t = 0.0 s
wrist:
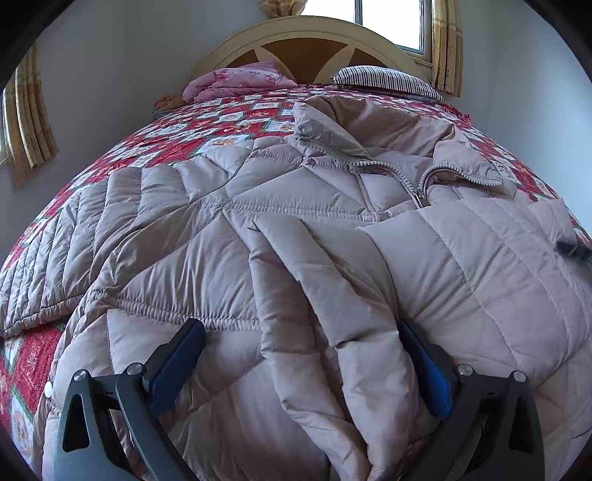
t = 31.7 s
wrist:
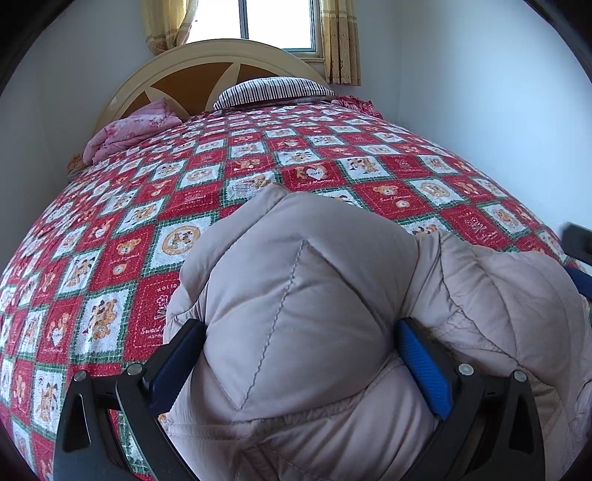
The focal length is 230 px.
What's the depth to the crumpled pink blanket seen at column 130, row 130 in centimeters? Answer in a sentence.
The camera depth at the crumpled pink blanket seen at column 130, row 130 is 77.4 cm.
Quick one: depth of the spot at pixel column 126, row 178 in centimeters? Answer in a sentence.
The range from the camera to the spot at pixel column 126, row 178 is 45.0 cm.
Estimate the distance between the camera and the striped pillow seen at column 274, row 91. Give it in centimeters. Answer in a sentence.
The striped pillow seen at column 274, row 91 lies at roughly 95.8 cm from the camera.
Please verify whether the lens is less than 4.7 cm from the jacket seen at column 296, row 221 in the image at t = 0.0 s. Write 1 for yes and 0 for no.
0
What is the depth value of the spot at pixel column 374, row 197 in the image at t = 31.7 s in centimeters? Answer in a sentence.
In camera coordinates, the spot at pixel column 374, row 197 in the image at t = 31.7 s has a depth of 29.3 cm.
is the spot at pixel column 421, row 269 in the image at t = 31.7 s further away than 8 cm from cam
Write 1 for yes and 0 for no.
1
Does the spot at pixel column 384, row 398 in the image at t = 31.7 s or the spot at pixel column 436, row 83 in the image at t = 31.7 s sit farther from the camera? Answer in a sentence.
Of the two, the spot at pixel column 384, row 398 in the image at t = 31.7 s and the spot at pixel column 436, row 83 in the image at t = 31.7 s, the farther is the spot at pixel column 436, row 83 in the image at t = 31.7 s.
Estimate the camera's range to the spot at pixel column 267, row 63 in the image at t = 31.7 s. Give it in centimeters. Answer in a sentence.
The spot at pixel column 267, row 63 in the image at t = 31.7 s is at a depth of 107.0 cm.
